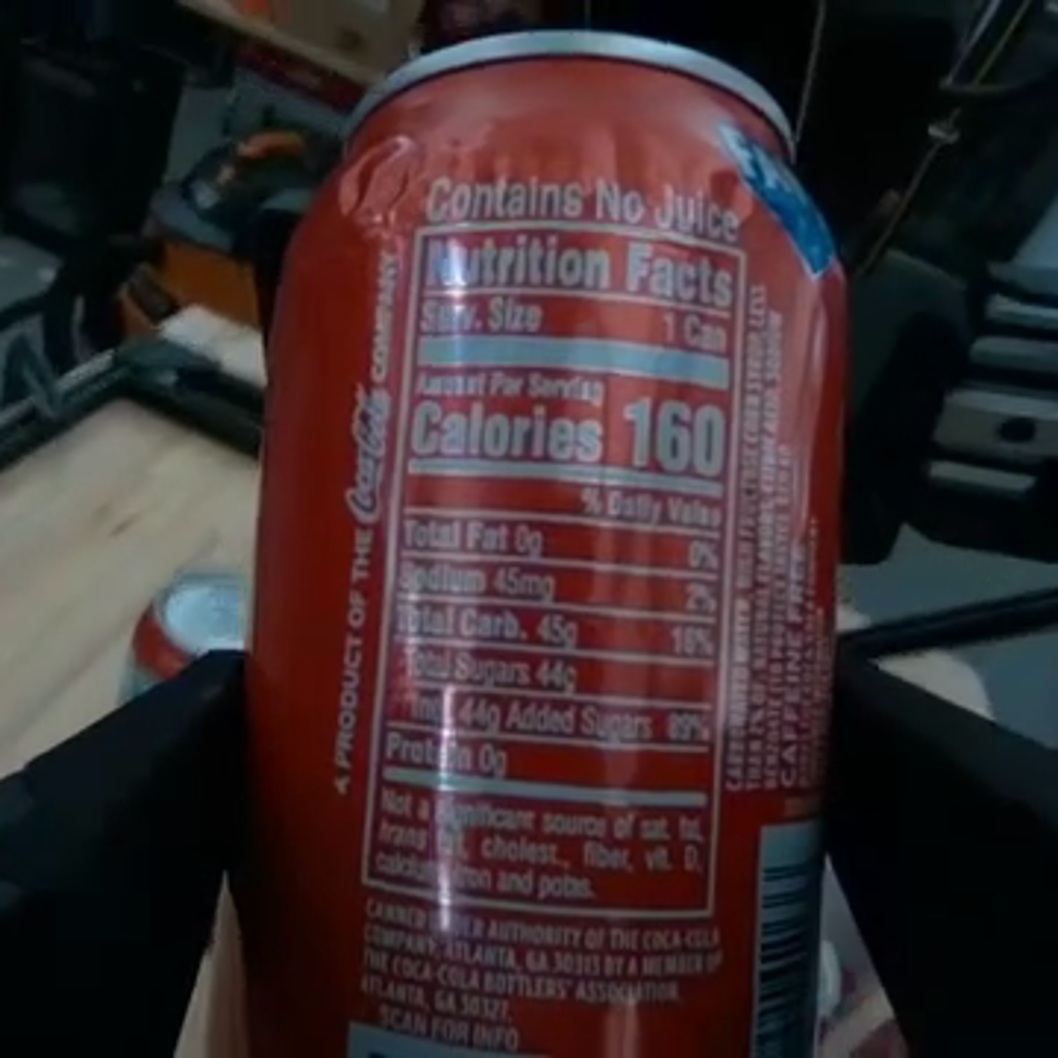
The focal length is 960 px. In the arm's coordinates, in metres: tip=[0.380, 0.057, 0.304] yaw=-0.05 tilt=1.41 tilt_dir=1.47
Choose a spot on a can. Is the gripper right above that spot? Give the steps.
Can: at (545, 533)
Going straight down, the gripper lands at: (525, 703)
Error right in the picture ≈ -0.012 m, after correcting for the viewing angle (in raw pixels, the point is right of the landing spot)
Error up in the picture ≈ -0.019 m, after correcting for the viewing angle (in raw pixels, the point is above the landing spot)
Picture right, in the arm's axes = (cos(yaw), sin(yaw)) = (cos(-0.05), sin(-0.05)) = (0.999, -0.050)
Picture up, in the arm's axes = (-sin(yaw), cos(yaw)) = (0.050, 0.999)
Move = error right * picture right + error up * picture up = -0.012 * (0.999, -0.050) + (-0.019) * (0.050, 0.999) = (-0.013, -0.018) m
New position = tip + move = (0.380, 0.057) + (-0.013, -0.018) = (0.367, 0.039) m
Distance to move = sqrt((-0.013)^2 + (-0.018)^2) = 0.022 m
Lined up (within 0.02 m)? 0.022 >= 0.02, so no
